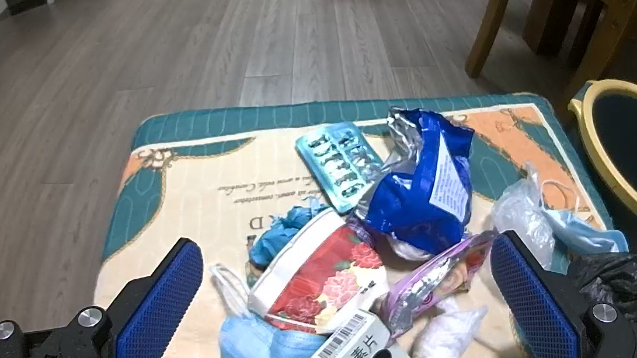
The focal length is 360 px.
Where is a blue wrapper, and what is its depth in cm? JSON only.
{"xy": [418, 186], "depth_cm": 26.0}
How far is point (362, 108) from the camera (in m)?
0.410
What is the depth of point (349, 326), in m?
0.196
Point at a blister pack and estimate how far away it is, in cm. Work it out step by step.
Pixel: (340, 165)
Edge pixels: (316, 180), (370, 145)
Span in pixels = sqrt((370 - 316)^2 + (180 - 145)^2) = 64 px
Physical span ≈ 6.6 cm
Distance from the camera = focal length * physical span / span in pixels = 360 * 6.6 / 64 = 37.1 cm
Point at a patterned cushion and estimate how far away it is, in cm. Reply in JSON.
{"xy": [173, 162], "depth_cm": 34.9}
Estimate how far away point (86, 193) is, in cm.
58.2
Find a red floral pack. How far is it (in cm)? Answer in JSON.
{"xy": [325, 279], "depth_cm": 24.0}
